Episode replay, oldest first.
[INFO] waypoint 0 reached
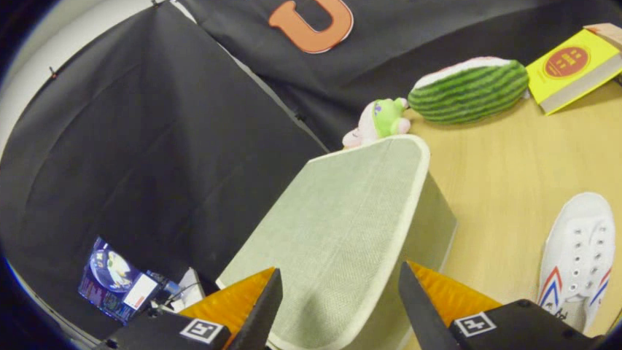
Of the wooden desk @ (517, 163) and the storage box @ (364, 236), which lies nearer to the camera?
the storage box
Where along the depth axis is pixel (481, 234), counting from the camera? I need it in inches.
about 9.9 inches
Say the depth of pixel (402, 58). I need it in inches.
about 24.4 inches
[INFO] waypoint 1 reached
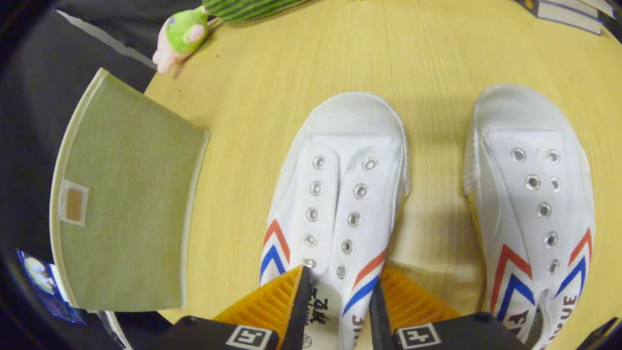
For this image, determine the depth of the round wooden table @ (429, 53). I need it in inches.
about 7.1 inches
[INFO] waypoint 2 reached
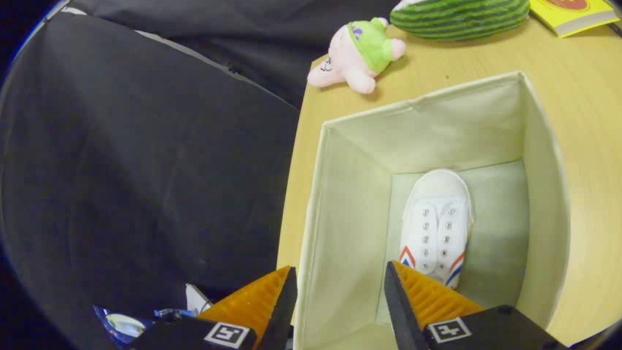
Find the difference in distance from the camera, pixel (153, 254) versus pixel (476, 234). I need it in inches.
about 16.2 inches
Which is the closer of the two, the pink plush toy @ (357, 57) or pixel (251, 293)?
pixel (251, 293)
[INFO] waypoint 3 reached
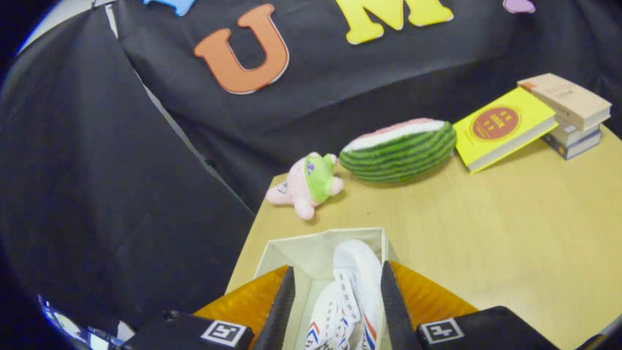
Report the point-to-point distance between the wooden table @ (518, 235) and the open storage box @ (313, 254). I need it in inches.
about 14.8 inches
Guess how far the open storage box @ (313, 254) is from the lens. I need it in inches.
about 13.7 inches
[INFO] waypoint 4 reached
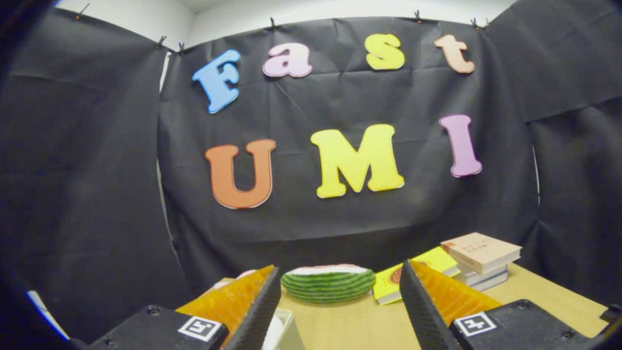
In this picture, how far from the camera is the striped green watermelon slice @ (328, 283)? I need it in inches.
about 24.1 inches
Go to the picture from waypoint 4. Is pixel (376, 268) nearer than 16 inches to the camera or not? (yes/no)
no
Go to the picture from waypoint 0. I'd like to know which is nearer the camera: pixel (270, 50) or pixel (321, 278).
pixel (321, 278)
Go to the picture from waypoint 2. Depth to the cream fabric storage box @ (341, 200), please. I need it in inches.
about 9.5 inches
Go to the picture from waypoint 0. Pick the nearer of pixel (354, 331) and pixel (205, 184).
pixel (354, 331)
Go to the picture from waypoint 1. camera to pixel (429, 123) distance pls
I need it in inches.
about 6.5 inches
